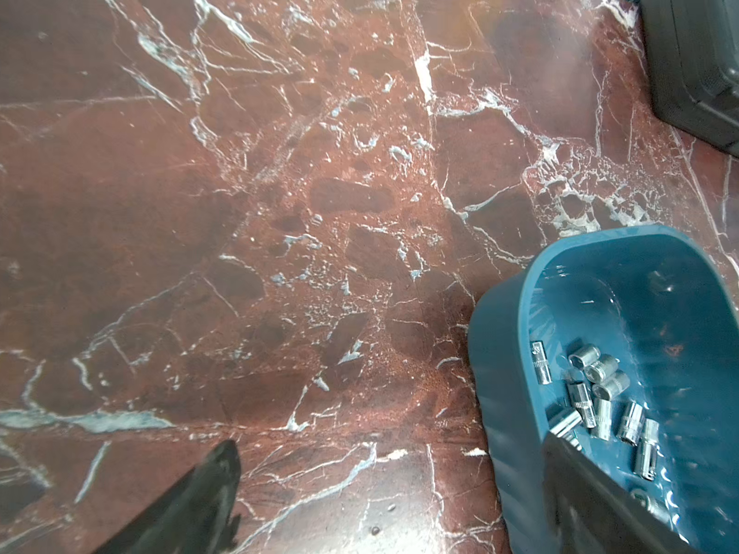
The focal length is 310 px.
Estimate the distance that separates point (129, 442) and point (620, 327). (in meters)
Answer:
Roughly 0.314 meters.
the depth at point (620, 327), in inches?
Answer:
Roughly 9.0 inches.
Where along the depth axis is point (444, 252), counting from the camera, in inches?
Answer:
Roughly 8.0 inches.
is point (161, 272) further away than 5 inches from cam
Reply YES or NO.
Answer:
YES.
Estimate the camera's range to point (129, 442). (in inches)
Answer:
Roughly 5.6 inches.
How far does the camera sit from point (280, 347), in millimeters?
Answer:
Roughly 166 millimeters.
